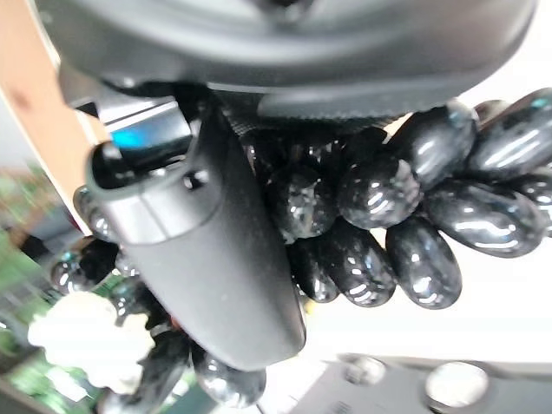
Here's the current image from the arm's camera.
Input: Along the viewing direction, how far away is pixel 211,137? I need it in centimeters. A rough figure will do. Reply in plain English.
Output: Pixel 211,137 is at a depth of 6 cm.
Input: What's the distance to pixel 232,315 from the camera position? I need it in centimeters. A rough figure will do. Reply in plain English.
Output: Pixel 232,315 is at a depth of 8 cm.
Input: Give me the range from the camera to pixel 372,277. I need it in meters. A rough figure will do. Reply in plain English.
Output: Pixel 372,277 lies at roughly 0.09 m from the camera.
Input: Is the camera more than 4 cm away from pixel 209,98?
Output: Yes
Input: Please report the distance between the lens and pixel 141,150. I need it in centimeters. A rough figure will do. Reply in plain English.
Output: Measured from the camera, pixel 141,150 is 6 cm away.
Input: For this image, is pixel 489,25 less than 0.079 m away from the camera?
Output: Yes
